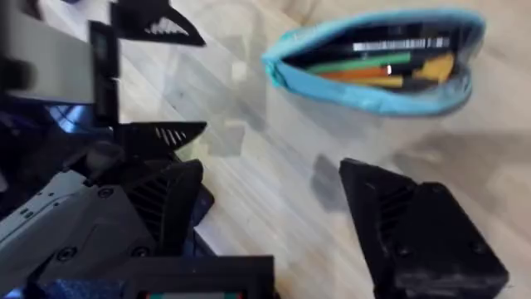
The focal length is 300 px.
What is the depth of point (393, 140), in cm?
36.7
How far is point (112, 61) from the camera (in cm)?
29.4
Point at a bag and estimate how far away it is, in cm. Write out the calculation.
Pixel: (436, 100)
Edges: (262, 62), (467, 62)
Size in pixels = 467 − 262 = 205 px
Physical size ≈ 21.2 cm
Depth = focal length × physical size ÷ size in pixels = 300 × 21.2 ÷ 205 = 31.0 cm
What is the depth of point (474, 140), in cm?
33.1
